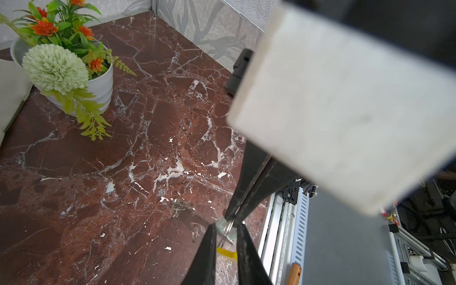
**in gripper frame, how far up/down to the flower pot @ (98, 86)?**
For the arm to point straight at the flower pot @ (98, 86), its up/down shift in the gripper's frame is 41 millimeters up.

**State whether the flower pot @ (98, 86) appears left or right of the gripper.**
To center on the flower pot @ (98, 86), the arm must translate left.

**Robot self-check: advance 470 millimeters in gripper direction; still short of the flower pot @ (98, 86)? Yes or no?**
no

